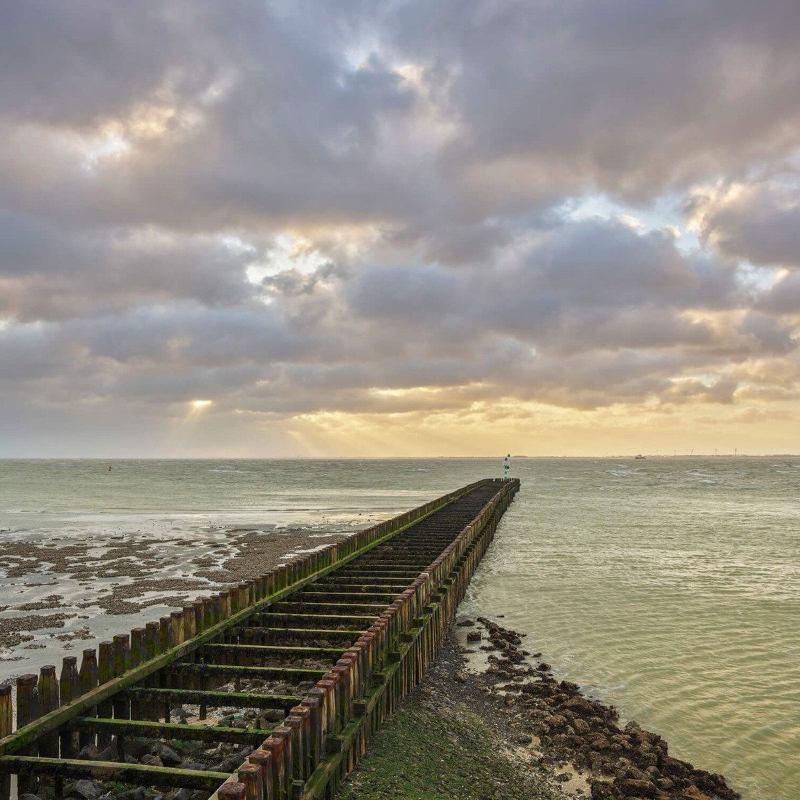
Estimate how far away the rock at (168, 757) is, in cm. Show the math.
Opposite edges: (158, 756), (180, 756)
True span ~ 22.8 cm
Span in pixels = 180 - 158 = 22 px
Focal length ~ 620 px
Distance = focal length * true span / span in pixels = 620 * 22.8 / 22 = 642.5 cm
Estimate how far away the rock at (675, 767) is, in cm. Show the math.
Opposite edges: (661, 764), (689, 770)
True span ~ 34.4 cm
Span in pixels = sqrt((689 - 661)**2 + (770 - 764)**2) = 29 px
Distance = focal length * true span / span in pixels = 620 * 34.4 / 29 = 735.4 cm
